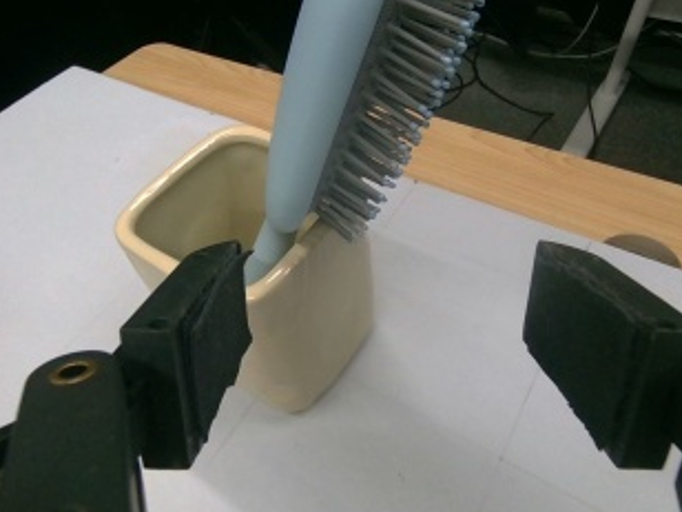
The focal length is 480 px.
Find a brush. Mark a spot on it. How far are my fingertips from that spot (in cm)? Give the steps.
Where the fingertips would meet: pixel (387, 291), depth ≈ 11.2 cm
Brush: pixel (377, 47), depth ≈ 13.7 cm
Ahead = object depth - fingertip depth = 13.7 - 11.2 = 2.5 cm
Right of the fingertips ≈ -0.1 cm
Down from the fingertips ≈ -6.8 cm
Total distance = √(ahead² + right² + down²) = √(2.5² + (-0.1)² + (-6.8)²) = 7.2 cm
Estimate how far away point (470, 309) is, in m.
0.272
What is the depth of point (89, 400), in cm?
6.1
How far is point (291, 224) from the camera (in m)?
0.169
